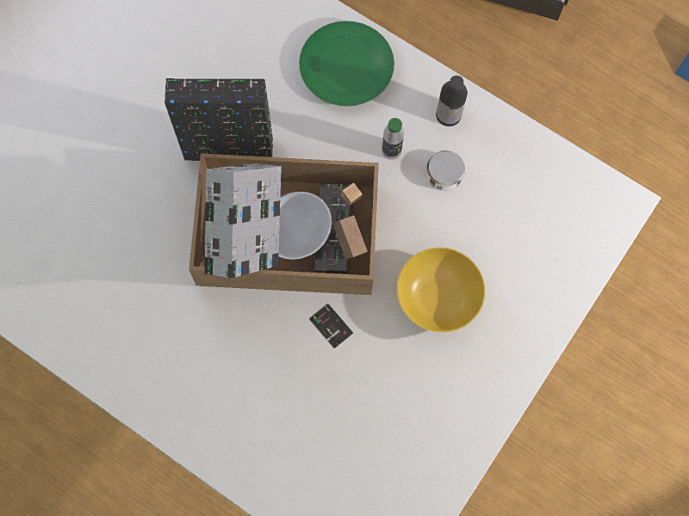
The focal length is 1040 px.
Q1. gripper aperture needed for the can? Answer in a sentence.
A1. My estimate is 0.3 feet.

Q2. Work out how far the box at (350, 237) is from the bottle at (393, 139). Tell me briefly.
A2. Somewhere around 0.8 feet.

